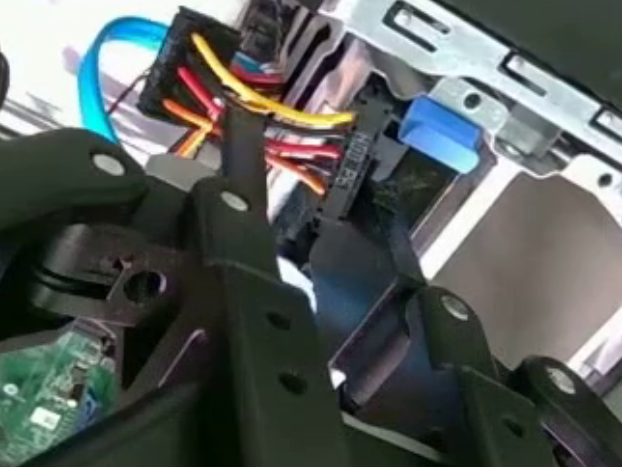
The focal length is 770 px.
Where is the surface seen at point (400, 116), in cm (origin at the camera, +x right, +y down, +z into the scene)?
(1.9, -2.5, 16.6)

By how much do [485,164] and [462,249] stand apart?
0.133 m

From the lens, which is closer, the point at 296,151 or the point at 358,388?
the point at 358,388

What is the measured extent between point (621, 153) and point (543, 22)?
35 mm

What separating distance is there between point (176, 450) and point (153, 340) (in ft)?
0.112

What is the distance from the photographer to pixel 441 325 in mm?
119

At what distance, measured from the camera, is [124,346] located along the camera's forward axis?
106mm

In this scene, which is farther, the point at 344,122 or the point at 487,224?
the point at 487,224

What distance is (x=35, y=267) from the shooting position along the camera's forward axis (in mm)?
99

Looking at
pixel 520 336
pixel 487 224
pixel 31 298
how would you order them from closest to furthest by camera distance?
pixel 31 298 < pixel 520 336 < pixel 487 224

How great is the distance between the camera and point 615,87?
0.143 metres

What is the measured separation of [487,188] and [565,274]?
6.1 centimetres

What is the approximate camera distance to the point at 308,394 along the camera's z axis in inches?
3.21

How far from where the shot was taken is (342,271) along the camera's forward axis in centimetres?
14.4

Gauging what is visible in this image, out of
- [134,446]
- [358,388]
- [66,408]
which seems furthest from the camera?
[66,408]

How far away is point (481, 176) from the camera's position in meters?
0.176

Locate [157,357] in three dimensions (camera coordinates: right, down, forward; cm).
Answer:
(-2.1, 1.7, 10.3)

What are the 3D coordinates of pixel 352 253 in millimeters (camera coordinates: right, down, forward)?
(8, 4, 146)

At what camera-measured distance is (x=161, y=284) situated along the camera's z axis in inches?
4.24

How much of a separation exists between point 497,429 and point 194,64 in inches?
4.64

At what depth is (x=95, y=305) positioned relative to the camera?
0.343 feet

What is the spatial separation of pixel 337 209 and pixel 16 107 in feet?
0.697

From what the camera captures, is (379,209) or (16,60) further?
(16,60)
